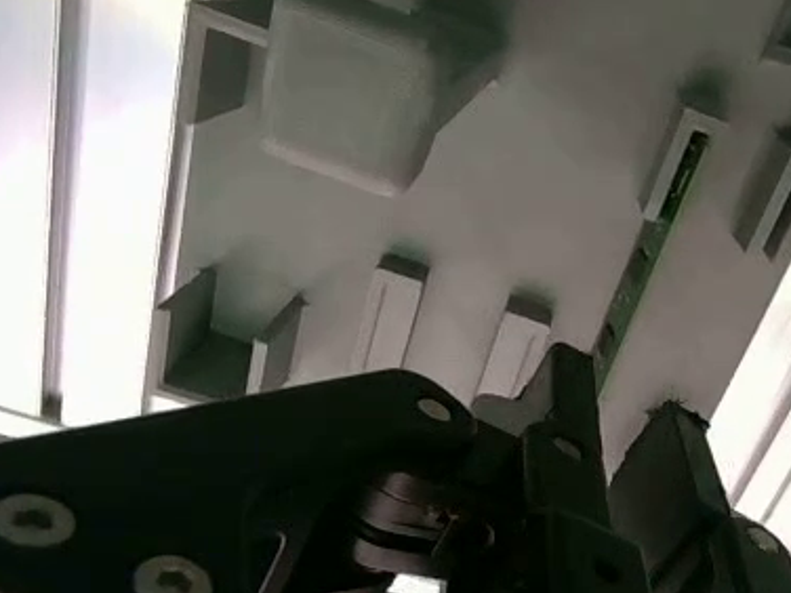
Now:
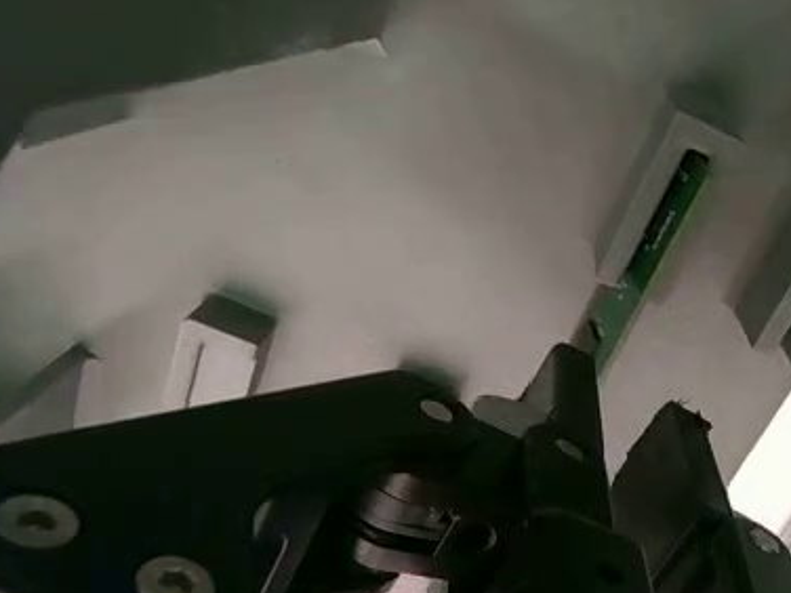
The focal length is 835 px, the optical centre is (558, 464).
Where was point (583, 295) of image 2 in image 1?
[634, 231]
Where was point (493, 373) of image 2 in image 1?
[575, 292]
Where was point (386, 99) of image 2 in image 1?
[499, 116]
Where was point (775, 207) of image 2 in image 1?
[754, 163]
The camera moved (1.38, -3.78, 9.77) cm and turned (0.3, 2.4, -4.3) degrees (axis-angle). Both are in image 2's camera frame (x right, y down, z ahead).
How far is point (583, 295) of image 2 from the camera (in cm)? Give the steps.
In image 1: (634, 231)
Lens distortion: small
With the camera's turn undone = (634, 231) rotated by (-0.3, -2.4, 4.3) degrees = (616, 241)
Parallax in y = 241 - 295 = -54 px
Pixels from centre = 241 - 464 = -223 px
Depth = (focal length * move down - pixels from centre * move ahead) / parallax = (835 * (-3.78) - (-223) * 9.77) / (-54) = (-3156.3 - (-2178.71)) / (-54) = -977.59 / (-54) = 18.1 cm
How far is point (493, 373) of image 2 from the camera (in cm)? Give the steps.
In image 1: (575, 292)
Lens distortion: small
With the camera's turn undone = (575, 292) rotated by (-0.3, -2.4, 4.3) degrees = (553, 297)
Parallax in y = 297 - 373 = -76 px
Pixels from centre = 297 - 464 = -167 px
Depth = (focal length * move down - pixels from centre * move ahead) / parallax = (835 * (-3.78) - (-167) * 9.77) / (-76) = (-3156.3 - (-1631.59)) / (-76) = -1524.71 / (-76) = 20.1 cm
